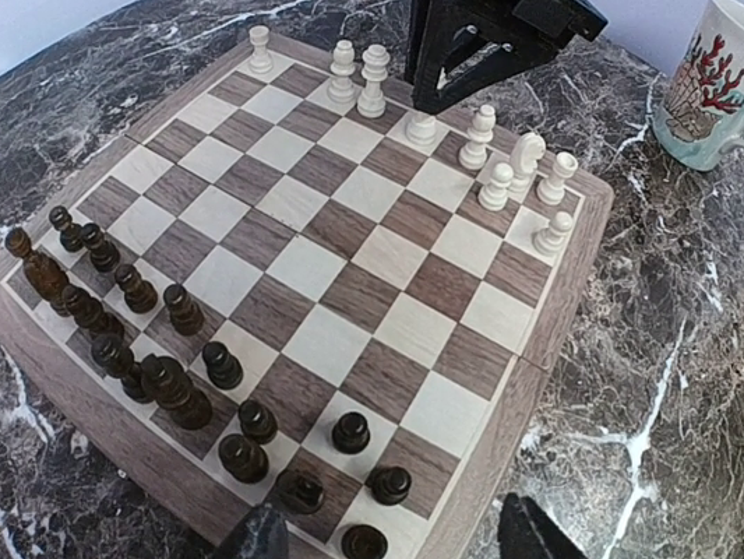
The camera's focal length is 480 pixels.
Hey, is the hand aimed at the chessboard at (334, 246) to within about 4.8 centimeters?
Yes
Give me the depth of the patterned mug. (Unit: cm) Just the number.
26.7
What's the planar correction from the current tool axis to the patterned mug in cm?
26.1 right, 11.9 up
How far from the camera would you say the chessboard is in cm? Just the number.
24.1
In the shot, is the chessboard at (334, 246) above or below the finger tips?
Above
